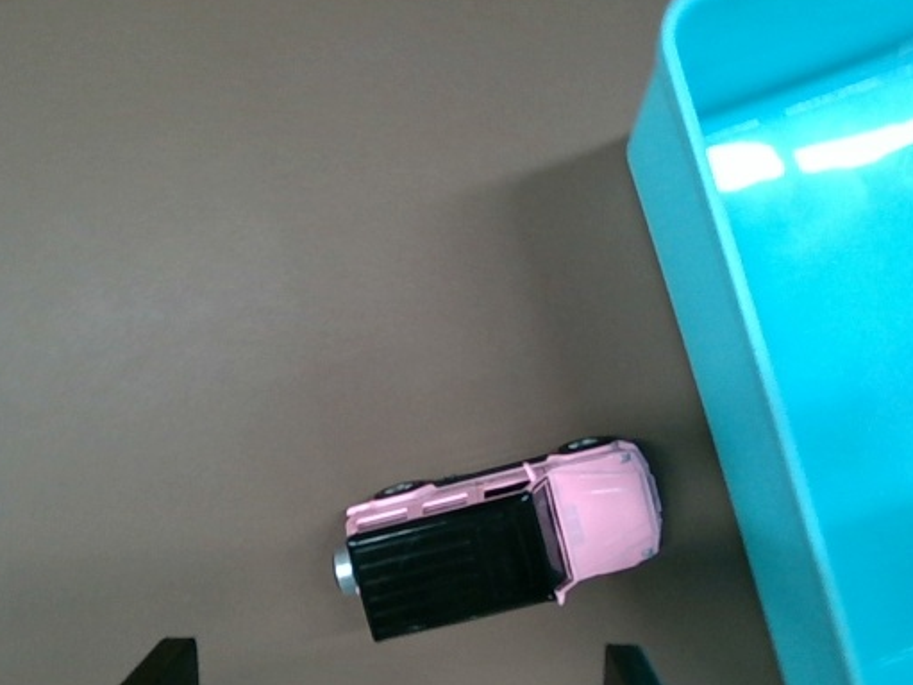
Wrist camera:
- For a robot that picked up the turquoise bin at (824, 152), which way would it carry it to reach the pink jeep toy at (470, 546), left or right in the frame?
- left
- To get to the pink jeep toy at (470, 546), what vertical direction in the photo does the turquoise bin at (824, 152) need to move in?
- down
